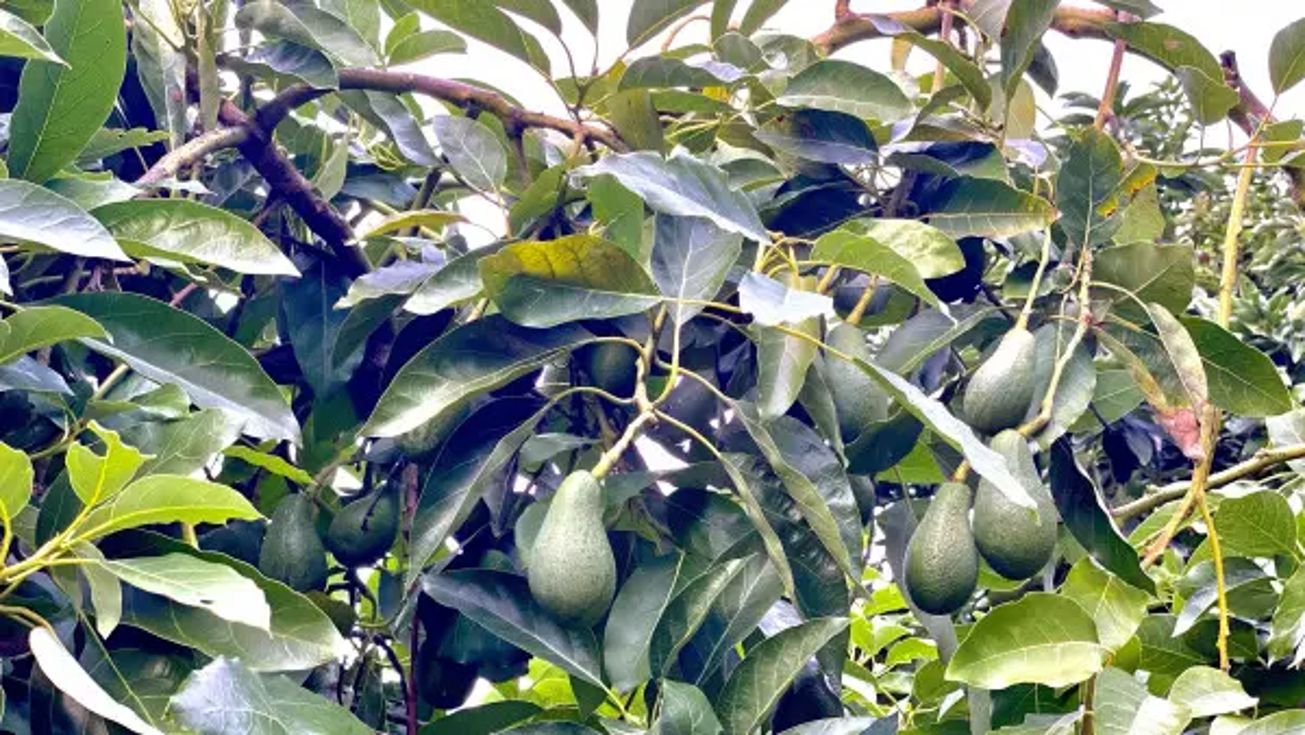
| the thick branch @ (436, 92) z-depth (feet) | 6 |
| camera-to-brown branch @ (294, 188) distance (feet) | 6 |
| the point at (290, 564) camera distance (feet) | 5 |
